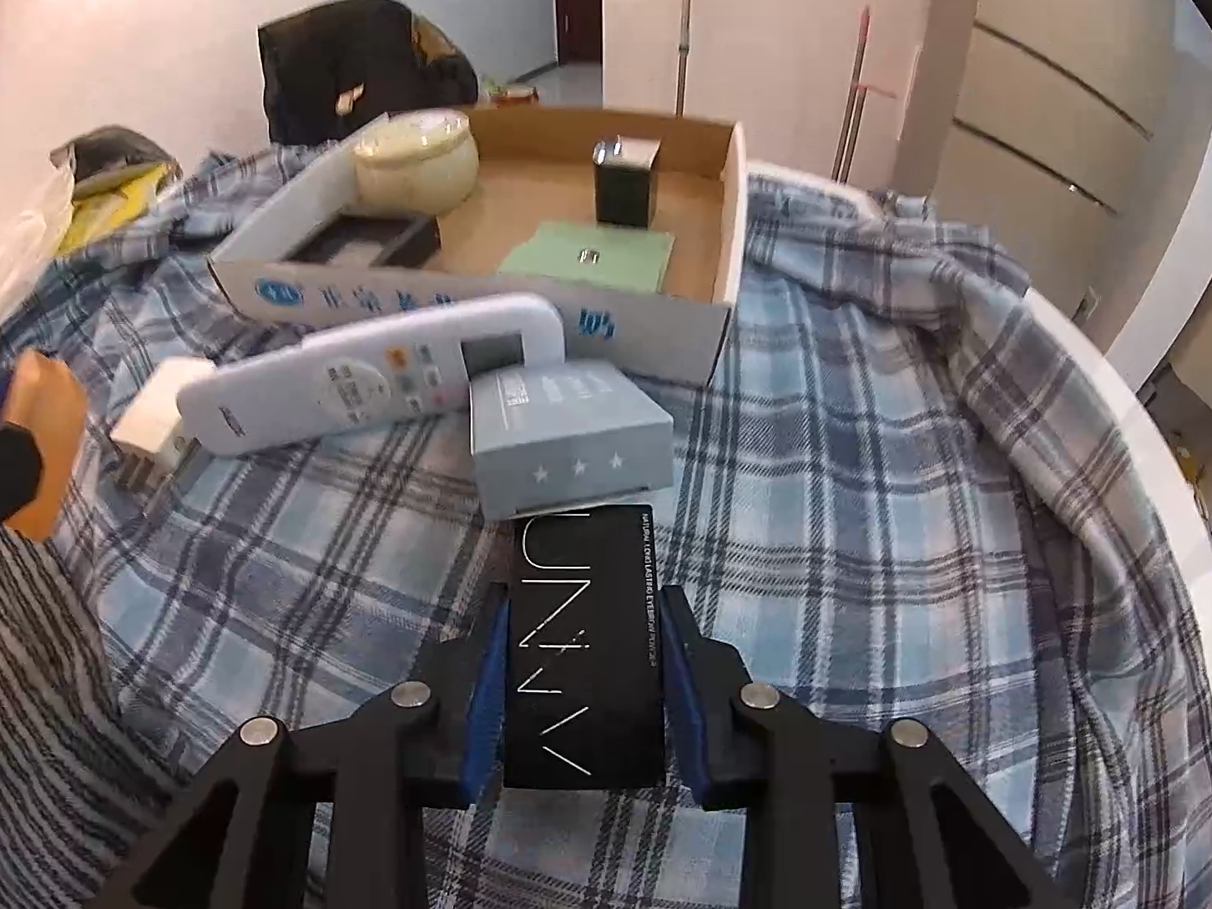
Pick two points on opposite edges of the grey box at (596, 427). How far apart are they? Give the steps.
Real size ≈ 4.7 cm
Edges: (471, 449), (668, 415)
Size in the image = √((668 − 471)² + (449 − 415)²) = 200 px
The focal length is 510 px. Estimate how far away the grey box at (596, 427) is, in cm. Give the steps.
Depth = focal length × real size / size in the image = 510 × 4.7 / 200 = 12.0 cm
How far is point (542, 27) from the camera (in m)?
2.887
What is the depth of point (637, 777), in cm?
9.2
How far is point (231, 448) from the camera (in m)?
0.167
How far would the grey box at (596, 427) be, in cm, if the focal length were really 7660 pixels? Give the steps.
Depth = focal length × real size / size in the image = 7660 × 4.7 / 200 = 180.0 cm
